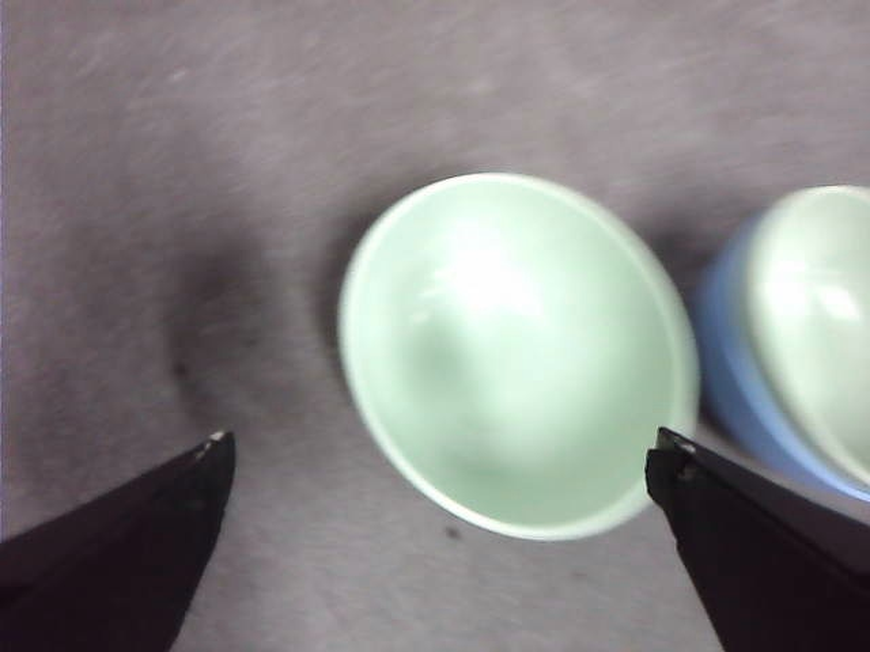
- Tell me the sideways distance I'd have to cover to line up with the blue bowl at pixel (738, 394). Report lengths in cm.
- Right by 13 centimetres
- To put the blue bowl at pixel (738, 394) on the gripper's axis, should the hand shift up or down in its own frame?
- Down
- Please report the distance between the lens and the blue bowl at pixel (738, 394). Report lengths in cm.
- 27 centimetres
